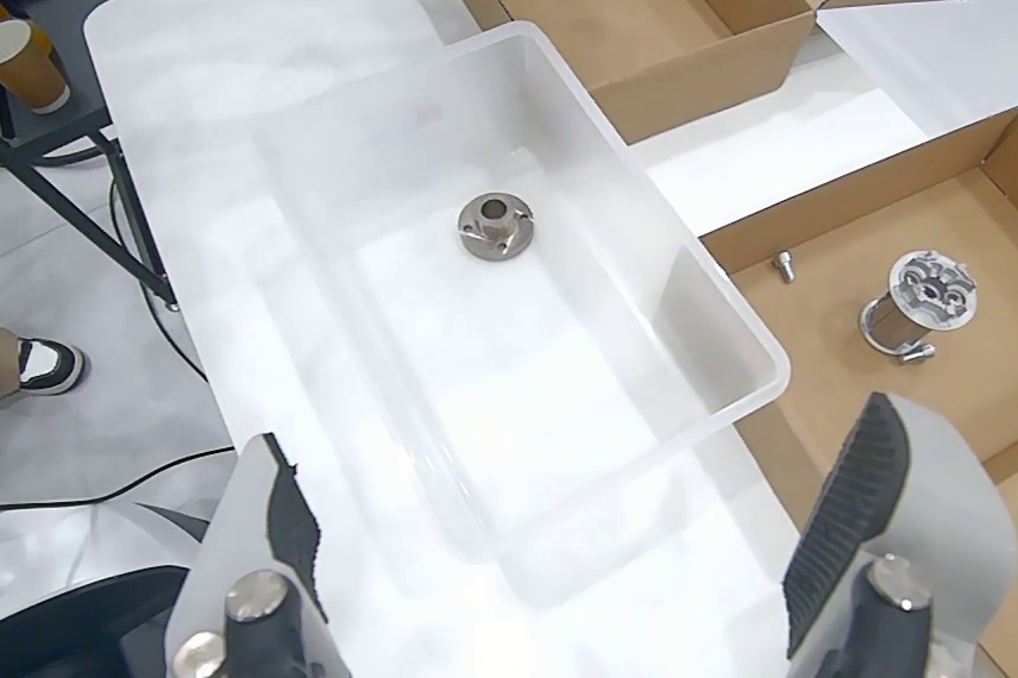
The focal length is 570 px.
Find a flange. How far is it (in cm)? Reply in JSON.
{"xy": [497, 223], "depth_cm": 40.4}
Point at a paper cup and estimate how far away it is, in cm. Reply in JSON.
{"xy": [25, 66], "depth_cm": 62.0}
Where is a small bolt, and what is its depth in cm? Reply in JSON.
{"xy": [786, 267], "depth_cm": 42.0}
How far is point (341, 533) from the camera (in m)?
0.345
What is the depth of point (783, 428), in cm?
33.2
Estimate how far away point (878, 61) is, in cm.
133.3
